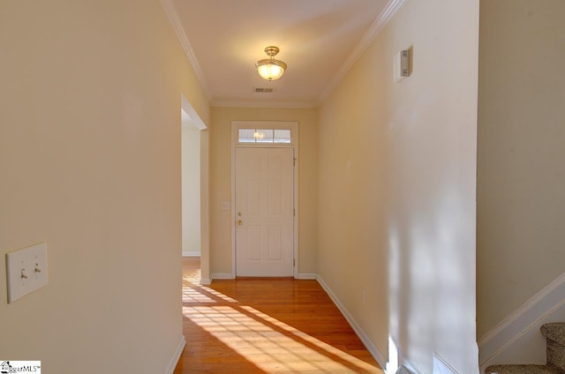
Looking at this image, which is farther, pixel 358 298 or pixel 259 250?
pixel 259 250

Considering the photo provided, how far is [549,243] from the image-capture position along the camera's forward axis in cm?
139

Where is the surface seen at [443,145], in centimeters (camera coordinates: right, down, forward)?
(84, -21, 143)

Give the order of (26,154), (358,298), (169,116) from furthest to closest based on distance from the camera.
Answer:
(358,298)
(169,116)
(26,154)

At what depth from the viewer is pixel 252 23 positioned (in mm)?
2197

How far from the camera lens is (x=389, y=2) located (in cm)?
190

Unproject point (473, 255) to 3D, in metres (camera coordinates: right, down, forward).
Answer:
(0.86, 0.31, 1.24)

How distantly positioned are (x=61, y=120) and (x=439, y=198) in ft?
5.49

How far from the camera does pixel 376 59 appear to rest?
2252 mm

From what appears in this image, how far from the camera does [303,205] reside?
14.4 ft

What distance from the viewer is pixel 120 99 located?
4.22 ft

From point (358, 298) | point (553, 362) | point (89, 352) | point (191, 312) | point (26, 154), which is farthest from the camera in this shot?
point (191, 312)

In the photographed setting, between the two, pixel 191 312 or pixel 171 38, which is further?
pixel 191 312

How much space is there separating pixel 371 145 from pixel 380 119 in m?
0.25

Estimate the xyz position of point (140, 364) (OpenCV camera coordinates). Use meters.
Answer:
(-0.78, 0.98, 1.51)

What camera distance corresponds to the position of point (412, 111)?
173 cm

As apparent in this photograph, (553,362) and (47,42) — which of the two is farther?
(553,362)

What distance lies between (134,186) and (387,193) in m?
1.67

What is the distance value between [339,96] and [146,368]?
10.1ft

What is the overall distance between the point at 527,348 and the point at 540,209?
2.31 ft

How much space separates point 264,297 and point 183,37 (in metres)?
3.04

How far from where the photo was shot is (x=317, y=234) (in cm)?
440

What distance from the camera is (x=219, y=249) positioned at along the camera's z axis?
430 centimetres
